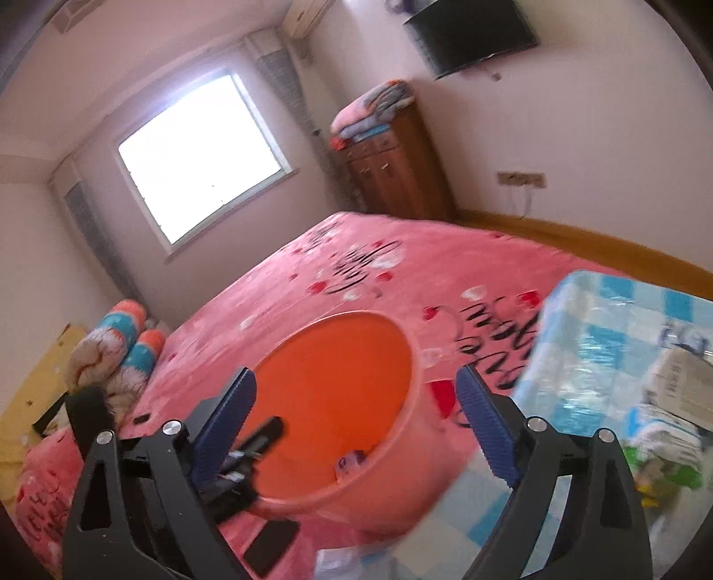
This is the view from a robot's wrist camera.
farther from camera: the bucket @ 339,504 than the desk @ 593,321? no
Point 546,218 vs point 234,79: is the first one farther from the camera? no
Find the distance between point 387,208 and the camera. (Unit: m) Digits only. 2.28
